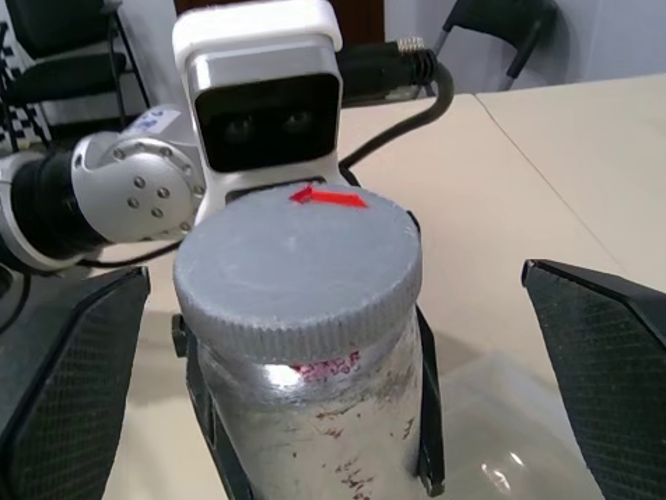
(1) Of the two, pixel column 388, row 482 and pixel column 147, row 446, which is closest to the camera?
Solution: pixel column 388, row 482
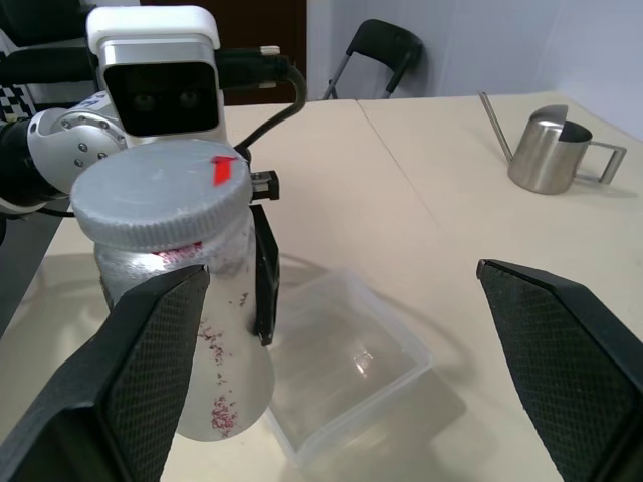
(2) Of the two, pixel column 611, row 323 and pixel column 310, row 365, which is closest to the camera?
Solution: pixel column 611, row 323
